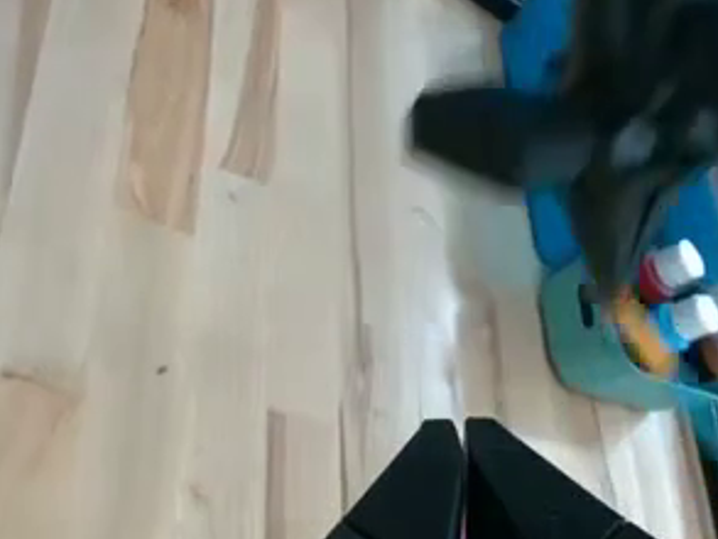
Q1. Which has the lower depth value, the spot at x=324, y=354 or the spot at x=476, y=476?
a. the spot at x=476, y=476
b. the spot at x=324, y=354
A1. a

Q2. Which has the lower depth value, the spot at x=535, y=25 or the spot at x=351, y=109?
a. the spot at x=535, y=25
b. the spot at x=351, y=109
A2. b

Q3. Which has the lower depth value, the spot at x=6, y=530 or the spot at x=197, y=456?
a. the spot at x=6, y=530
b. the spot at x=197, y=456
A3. a

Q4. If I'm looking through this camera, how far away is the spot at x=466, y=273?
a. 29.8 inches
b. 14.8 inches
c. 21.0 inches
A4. c

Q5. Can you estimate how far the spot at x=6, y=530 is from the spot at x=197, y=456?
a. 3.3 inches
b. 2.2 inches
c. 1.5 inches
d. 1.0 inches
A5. a

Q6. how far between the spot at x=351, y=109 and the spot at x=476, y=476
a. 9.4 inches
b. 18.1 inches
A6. b

